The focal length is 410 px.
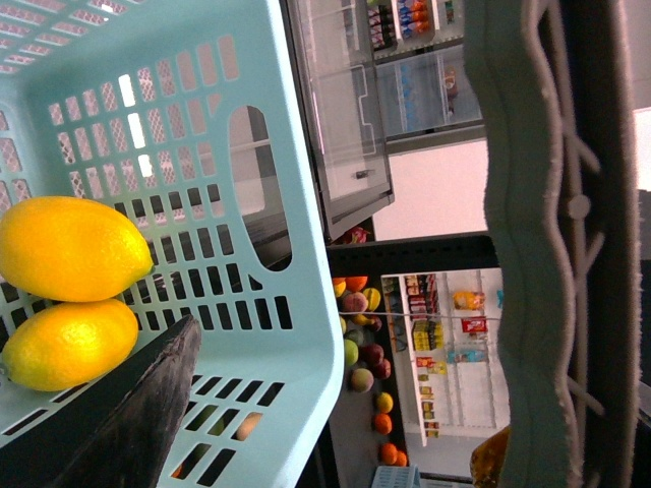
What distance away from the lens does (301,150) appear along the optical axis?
258mm

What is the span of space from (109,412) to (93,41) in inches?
10.03

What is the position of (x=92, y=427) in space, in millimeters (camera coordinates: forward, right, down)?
(63, -37, 28)

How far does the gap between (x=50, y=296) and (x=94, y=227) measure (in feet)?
0.166

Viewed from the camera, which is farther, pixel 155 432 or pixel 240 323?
pixel 240 323

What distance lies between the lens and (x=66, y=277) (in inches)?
9.59

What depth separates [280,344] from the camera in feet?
0.959

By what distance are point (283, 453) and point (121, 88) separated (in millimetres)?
247

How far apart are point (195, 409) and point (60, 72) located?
23.6 centimetres

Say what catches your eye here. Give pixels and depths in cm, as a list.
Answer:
- teal basket (296, 337): 28.8 cm

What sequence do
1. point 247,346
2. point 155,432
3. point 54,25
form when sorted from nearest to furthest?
point 155,432 < point 54,25 < point 247,346

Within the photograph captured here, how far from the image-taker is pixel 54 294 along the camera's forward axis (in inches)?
9.73

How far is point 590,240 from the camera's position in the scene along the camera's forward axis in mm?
69

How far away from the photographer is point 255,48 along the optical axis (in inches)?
9.39

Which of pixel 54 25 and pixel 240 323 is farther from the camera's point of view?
pixel 240 323

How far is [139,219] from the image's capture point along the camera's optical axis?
0.292 m

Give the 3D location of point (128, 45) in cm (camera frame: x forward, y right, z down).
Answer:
(24.9, -12.1, -12.6)

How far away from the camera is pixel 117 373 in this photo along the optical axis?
7.6 cm
